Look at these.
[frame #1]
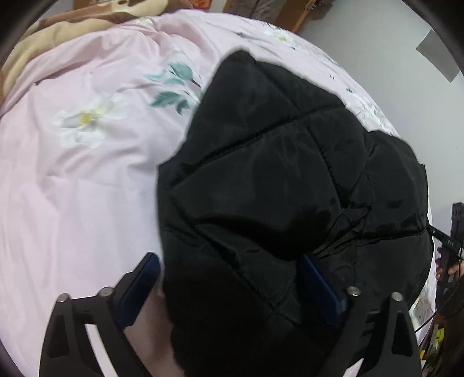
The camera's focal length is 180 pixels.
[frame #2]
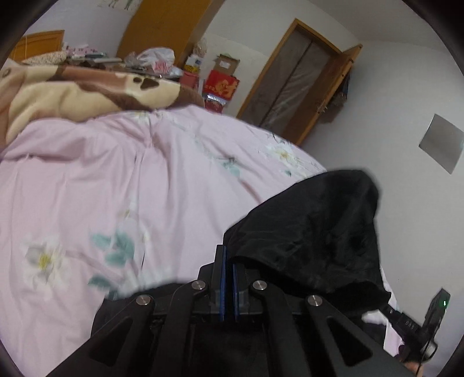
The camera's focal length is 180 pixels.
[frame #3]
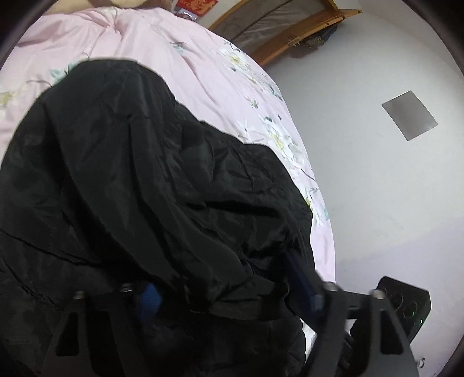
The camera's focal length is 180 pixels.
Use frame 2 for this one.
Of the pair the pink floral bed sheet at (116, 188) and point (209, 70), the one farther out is point (209, 70).
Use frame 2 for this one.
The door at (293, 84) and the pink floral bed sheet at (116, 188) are 287.3 cm apart.
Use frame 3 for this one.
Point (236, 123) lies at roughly 38.3 cm from the camera.
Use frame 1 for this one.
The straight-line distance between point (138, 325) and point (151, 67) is 31.5 cm.
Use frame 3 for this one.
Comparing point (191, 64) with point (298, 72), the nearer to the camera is point (191, 64).
